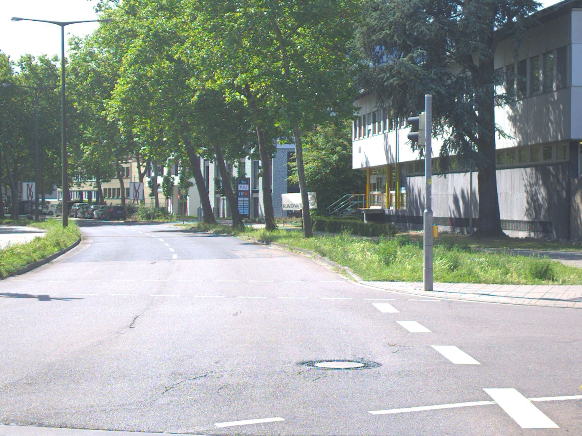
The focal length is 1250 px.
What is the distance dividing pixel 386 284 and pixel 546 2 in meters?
23.6

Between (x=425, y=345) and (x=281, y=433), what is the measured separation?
191 inches

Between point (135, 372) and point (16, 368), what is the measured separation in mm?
1146

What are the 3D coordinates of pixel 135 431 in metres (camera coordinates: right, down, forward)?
(-1.05, 1.44, 8.45)

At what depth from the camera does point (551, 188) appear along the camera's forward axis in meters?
49.4

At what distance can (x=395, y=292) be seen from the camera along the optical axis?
2066 cm

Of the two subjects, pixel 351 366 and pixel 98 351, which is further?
pixel 98 351

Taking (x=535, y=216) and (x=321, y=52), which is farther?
(x=535, y=216)

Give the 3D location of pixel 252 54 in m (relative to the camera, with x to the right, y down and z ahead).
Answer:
(-1.31, -5.51, 42.22)

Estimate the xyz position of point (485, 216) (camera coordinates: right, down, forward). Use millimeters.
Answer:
(9137, -56, 58612)

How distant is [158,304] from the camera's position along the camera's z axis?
18070 millimetres

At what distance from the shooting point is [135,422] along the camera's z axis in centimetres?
869

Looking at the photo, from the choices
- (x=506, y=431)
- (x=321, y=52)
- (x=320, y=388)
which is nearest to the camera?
(x=506, y=431)

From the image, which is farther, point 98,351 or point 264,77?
point 264,77

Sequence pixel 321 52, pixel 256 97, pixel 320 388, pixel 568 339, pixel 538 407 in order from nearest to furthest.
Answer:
pixel 538 407, pixel 320 388, pixel 568 339, pixel 321 52, pixel 256 97

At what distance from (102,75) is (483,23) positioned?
3752cm

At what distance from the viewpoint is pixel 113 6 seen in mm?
65800

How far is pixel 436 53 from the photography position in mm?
51419

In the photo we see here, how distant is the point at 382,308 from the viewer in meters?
17.8

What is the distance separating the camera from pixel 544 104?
160 feet

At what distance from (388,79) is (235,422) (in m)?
36.5

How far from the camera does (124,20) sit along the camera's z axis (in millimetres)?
69532

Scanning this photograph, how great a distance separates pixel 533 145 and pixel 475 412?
44.0 metres
